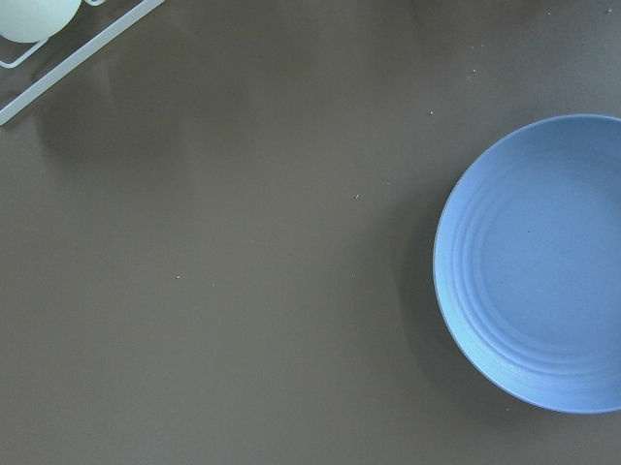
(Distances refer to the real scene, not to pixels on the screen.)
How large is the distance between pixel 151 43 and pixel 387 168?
22.1cm

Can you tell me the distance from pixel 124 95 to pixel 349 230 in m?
0.218

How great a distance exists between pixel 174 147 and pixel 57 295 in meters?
0.157

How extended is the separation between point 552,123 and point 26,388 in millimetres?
474

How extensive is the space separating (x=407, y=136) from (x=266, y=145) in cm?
11.6

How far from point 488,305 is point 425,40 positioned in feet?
0.728

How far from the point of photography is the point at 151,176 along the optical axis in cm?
37.4

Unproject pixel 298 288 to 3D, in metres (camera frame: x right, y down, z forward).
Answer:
(-0.010, 0.044, 0.371)

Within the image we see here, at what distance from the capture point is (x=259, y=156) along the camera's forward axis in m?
0.372

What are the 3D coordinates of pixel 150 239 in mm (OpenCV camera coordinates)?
(-133, 4, 374)

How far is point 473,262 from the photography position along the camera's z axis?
1.192 ft

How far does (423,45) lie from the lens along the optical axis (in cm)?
36.8

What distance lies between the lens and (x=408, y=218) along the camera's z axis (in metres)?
0.371

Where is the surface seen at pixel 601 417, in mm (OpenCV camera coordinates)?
(240, 151, 372)

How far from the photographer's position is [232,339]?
37.3cm

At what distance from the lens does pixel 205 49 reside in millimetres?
373

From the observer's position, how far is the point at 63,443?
0.375m

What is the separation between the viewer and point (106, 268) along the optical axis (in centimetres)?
37.5
